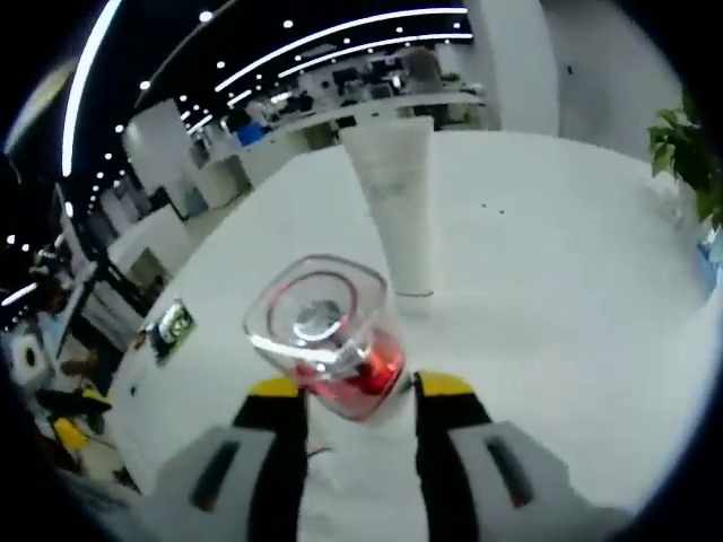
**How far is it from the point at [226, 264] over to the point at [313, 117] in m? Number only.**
2.78

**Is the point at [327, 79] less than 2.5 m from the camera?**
no

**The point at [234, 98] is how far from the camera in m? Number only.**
3.94

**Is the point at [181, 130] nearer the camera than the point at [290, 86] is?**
yes

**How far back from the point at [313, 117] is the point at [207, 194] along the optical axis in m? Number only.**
0.50

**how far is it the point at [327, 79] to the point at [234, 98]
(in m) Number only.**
2.28

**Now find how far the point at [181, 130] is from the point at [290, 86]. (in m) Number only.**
2.87

